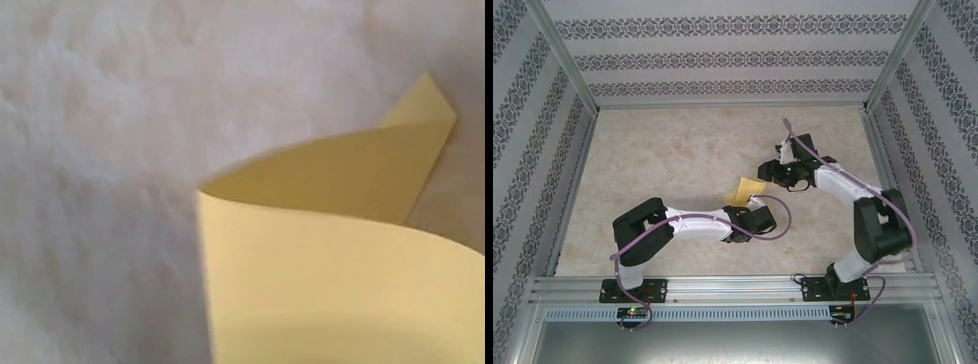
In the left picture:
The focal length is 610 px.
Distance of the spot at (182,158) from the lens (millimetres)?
285 millimetres

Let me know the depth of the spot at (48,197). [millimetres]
393 millimetres

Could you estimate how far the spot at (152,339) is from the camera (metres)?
0.316 metres

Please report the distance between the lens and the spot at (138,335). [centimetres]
32.6 centimetres

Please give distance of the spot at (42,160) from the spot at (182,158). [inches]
5.7 inches

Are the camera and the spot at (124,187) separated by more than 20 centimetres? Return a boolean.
True

